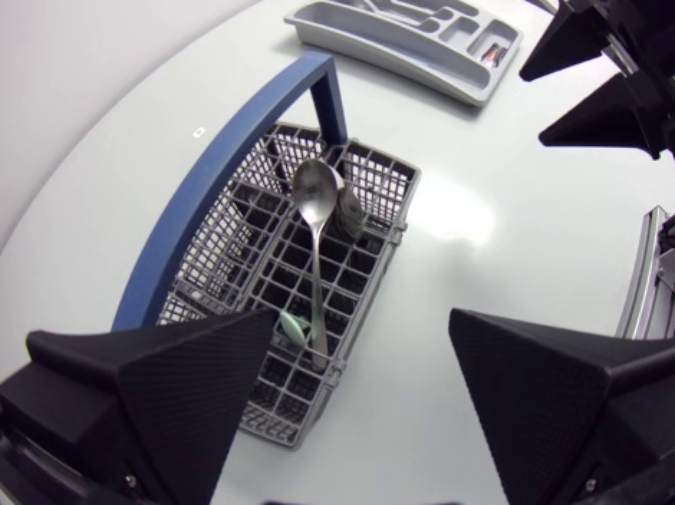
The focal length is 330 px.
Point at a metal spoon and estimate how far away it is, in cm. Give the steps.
Position in the image: (312, 181)
Opposite edges: (314, 159), (314, 367)
Span in the image = 367 - 159 = 208 px
Real span: about 12.8 cm
Distance = focal length * real span / span in the image = 330 * 12.8 / 208 = 20.3 cm
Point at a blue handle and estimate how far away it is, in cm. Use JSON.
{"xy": [309, 72], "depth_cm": 15.4}
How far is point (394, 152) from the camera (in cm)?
39.5
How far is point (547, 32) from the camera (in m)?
0.189
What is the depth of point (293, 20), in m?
0.445
